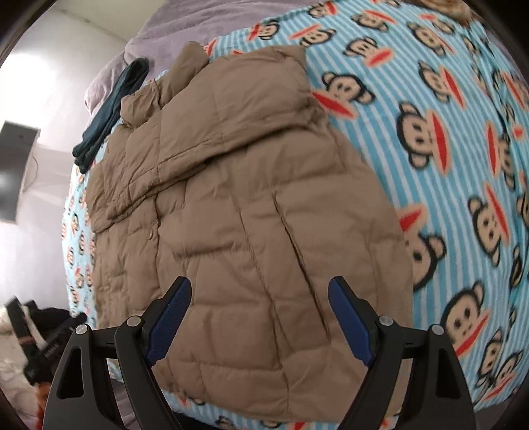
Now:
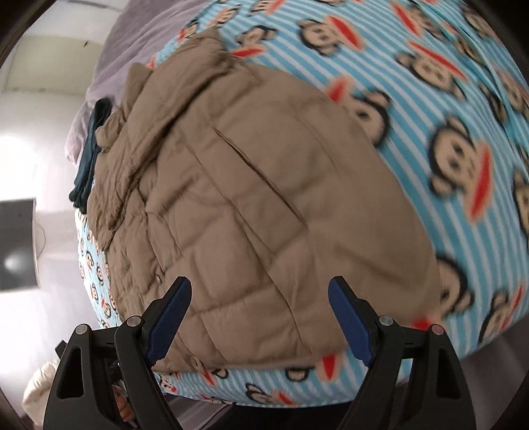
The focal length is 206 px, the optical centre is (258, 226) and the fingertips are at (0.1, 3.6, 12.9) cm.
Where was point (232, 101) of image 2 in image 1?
[305, 176]
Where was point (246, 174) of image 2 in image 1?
[297, 280]
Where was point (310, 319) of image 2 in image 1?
[301, 399]
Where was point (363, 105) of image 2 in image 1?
[422, 246]
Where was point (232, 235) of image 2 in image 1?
[261, 324]
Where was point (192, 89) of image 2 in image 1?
[262, 129]
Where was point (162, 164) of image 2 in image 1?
[194, 196]
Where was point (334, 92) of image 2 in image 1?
[406, 219]
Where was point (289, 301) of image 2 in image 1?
[291, 385]
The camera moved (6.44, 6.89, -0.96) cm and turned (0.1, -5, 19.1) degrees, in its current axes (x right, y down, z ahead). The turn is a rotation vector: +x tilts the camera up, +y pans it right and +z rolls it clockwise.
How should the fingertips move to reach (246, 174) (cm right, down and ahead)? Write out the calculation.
Match in image 1: (297, 280)
Lens distortion: small
With the camera's turn undone = (297, 280) rotated by (-0.1, 5, -19.1) degrees = (332, 263)
Disparity in y = 263 - 174 = 89 px
Pixels from centre = 263 - 226 = 37 px
Depth = (focal length * move down - pixels from centre * move ahead) / disparity = (206 * 6.89 - 37 * (-0.96)) / 89 = (1419.34 - (-35.52)) / 89 = 1454.86 / 89 = 16.3 cm
Right of the camera ~ -1.0 cm
Down from the camera ~ -4.3 cm
From the fingertips = (right, down, depth) - fingertips = (-1.0, -4.3, 16.3) - (0.1, 3.6, 12.9) = (-1.1, -7.9, 3.4) cm
Is that point where the fingertips would close? no
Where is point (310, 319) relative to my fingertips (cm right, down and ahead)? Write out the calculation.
Match in image 1: (301, 399)
Lens distortion: too large to triangulate
Depth ~ 13.4 cm
Right of the camera ~ 3.7 cm
Down from the camera ~ 6.7 cm
From the fingertips = (right, down, depth) - fingertips = (3.7, 6.7, 13.4) - (0.1, 3.6, 12.9) = (3.6, 3.1, 0.5) cm
Is that point where the fingertips would close? no
